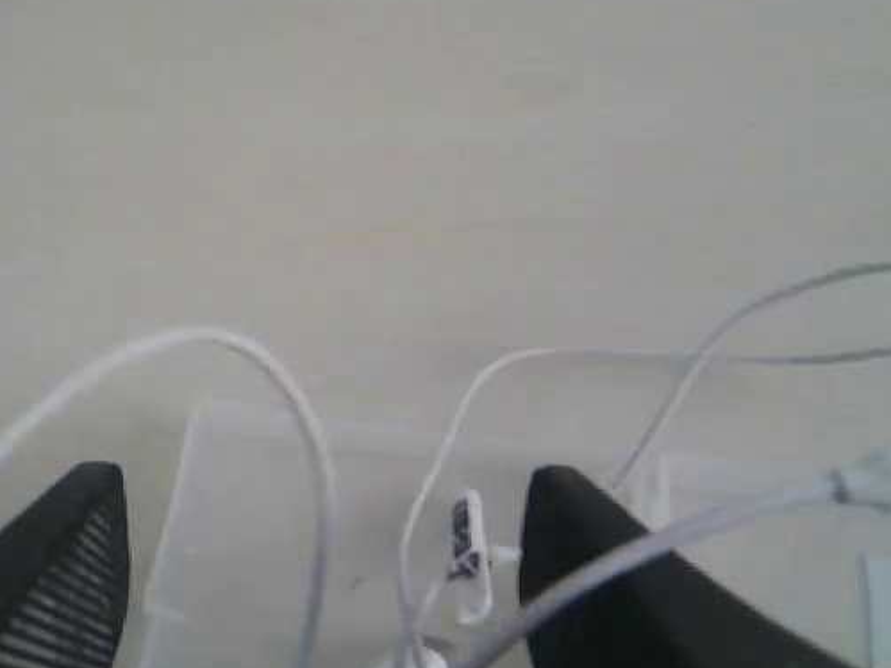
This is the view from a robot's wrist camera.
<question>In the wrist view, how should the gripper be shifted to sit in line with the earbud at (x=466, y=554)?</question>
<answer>right 30 millimeters / down 43 millimeters</answer>
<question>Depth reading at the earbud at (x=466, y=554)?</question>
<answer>~181 millimeters</answer>
